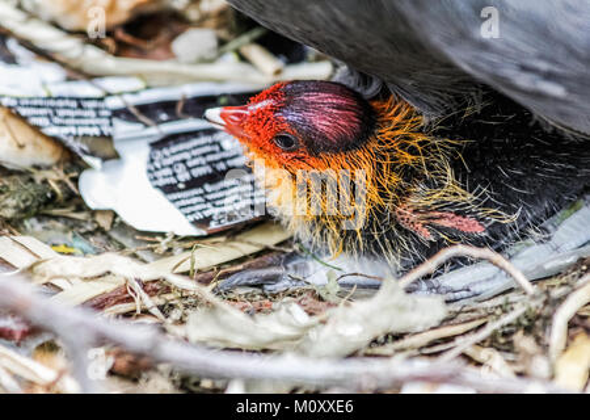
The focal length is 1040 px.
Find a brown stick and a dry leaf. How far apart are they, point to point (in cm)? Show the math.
Brown stick: at (467, 253), depth ≈ 21.2 cm
Dry leaf: at (312, 331), depth ≈ 20.4 cm
Offset in the image plane ≈ 3.5 cm
Depth offset = 21.2 − 20.4 = 0.8 cm
Total distance = √(offset in the image plane² + depth offset²) = √(3.5² + 0.8²) = 3.6 cm
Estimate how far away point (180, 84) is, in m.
0.30
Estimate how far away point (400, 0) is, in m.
0.20
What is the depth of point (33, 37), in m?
0.30
